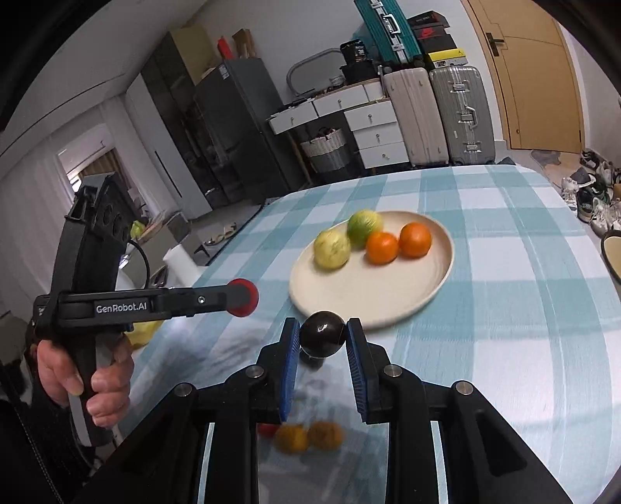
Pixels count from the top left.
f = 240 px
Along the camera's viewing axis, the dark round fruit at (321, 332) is 12.5 cm out.
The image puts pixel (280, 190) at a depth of 222.6 cm.
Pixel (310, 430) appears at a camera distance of 15.5 cm.
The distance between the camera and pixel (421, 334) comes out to 20.3 cm.
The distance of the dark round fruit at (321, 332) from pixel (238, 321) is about 21.8 cm.
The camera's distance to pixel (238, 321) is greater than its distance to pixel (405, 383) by 23.9 cm.
